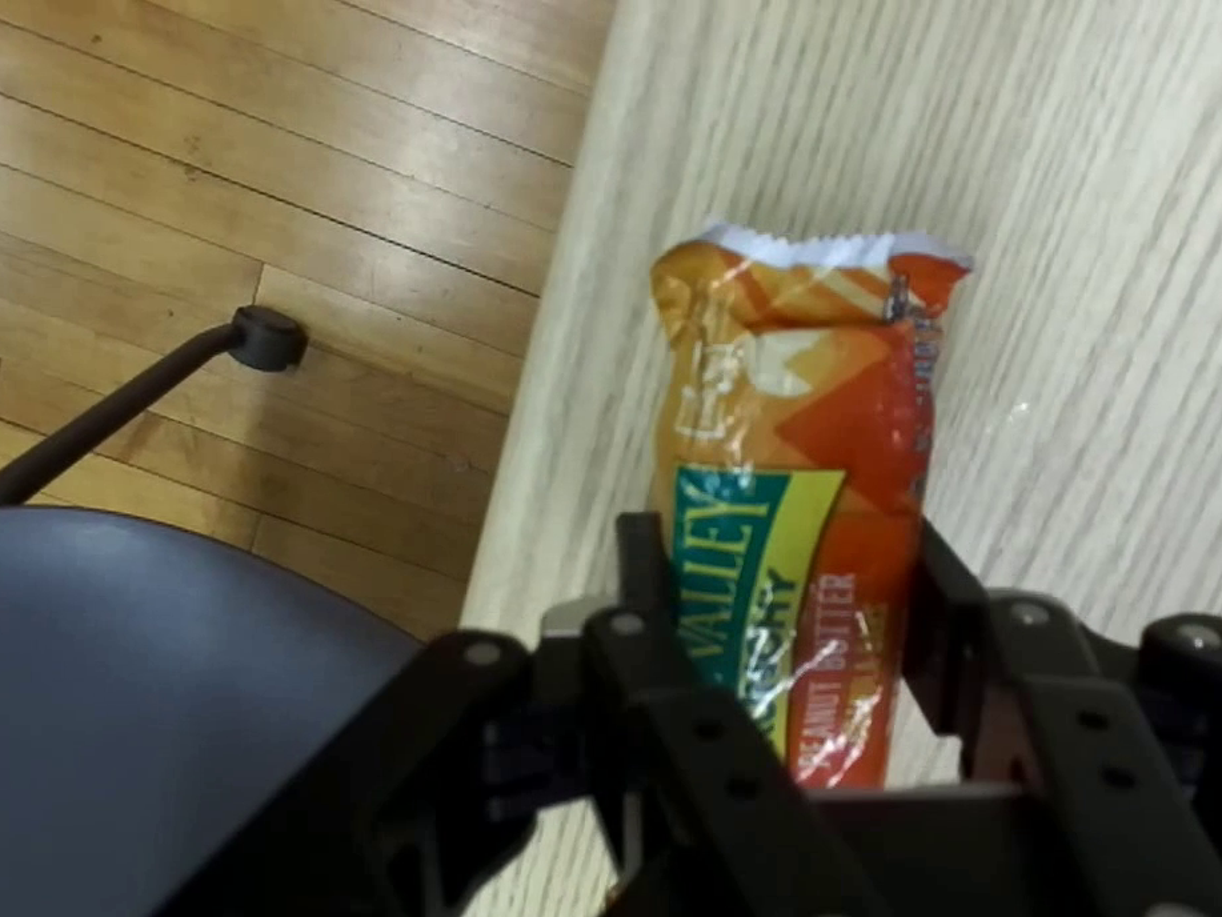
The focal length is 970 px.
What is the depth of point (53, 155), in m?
0.86
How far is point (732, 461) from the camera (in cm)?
14.1
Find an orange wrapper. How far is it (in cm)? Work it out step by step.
Pixel: (801, 321)
Opposite edges: (657, 476), (920, 520)
Apparent size = sqrt((920 - 657)**2 + (520 - 476)**2) = 267 px
Physical size ~ 4.0 cm
Depth = focal length * physical size / apparent size = 970 * 4.0 / 267 = 14.5 cm
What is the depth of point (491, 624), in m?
0.19
